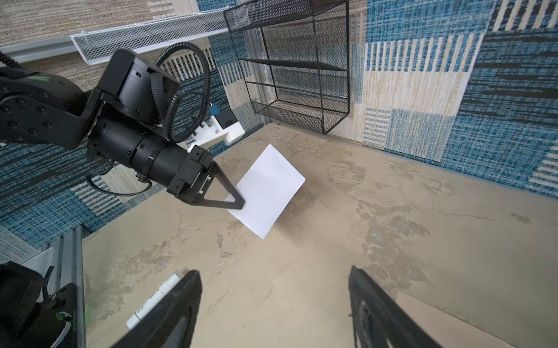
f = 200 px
If you widened the canvas to add room next to the tilted letter @ (269, 190) on the side away from the envelope @ (438, 319), which edge would you extend, left or right? -> Left
Suppose the image is a map with north at the top. Is the tilted letter @ (269, 190) north of the envelope @ (438, 319)? -> Yes
Would someone who claims the envelope @ (438, 319) lies left of the image centre be mistaken? -> Yes
If the image is covered over from the top downward, is the envelope @ (438, 319) hidden before the tilted letter @ (269, 190)? -> No
